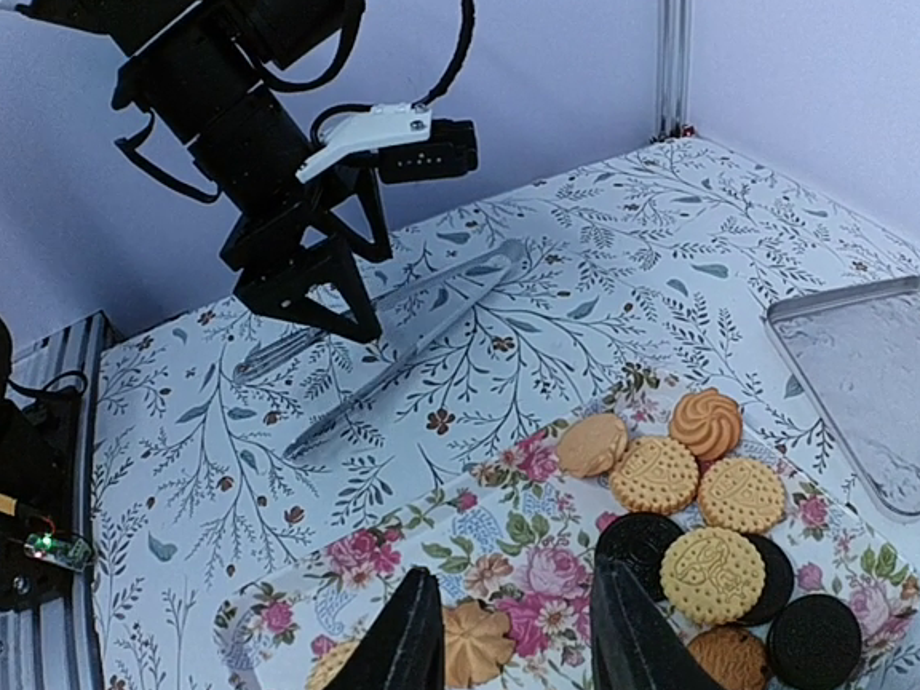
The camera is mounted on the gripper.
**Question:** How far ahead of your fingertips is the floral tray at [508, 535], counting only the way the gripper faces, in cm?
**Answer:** 12.2

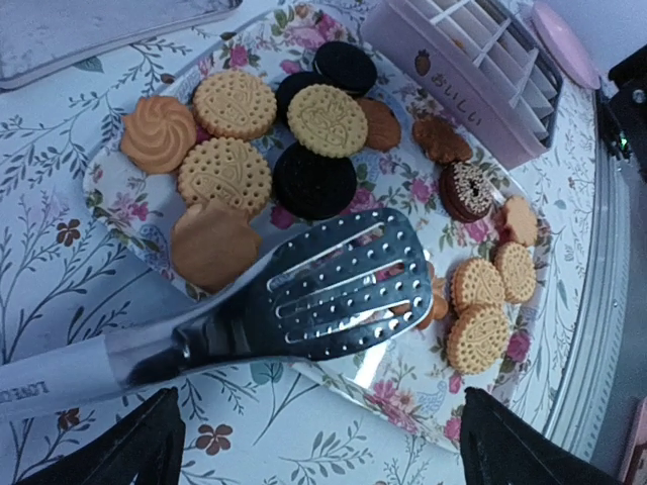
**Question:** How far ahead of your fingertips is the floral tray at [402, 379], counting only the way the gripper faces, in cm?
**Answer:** 7.2

